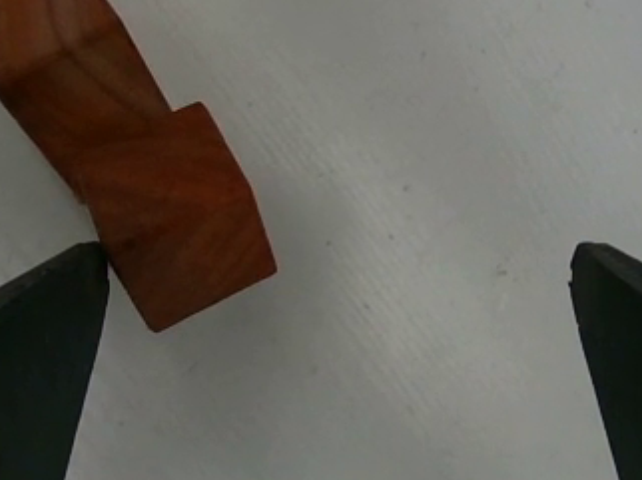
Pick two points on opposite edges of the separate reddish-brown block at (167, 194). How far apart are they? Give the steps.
Actual size ≈ 3.9 cm
Edge pixels: (140, 133), (215, 301)
Size in pixels = sqrt((215 - 140)^2 + (301 - 133)^2) = 184 px
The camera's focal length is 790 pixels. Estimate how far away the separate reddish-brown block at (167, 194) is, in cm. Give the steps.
Depth = focal length * actual size / size in pixels = 790 * 3.9 / 184 = 16.7 cm
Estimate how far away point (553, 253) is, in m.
0.263
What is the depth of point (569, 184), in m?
0.264
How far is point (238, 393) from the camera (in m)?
0.237
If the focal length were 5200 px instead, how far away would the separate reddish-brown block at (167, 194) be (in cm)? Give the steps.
Depth = focal length * actual size / size in pixels = 5200 * 3.9 / 184 = 110.2 cm
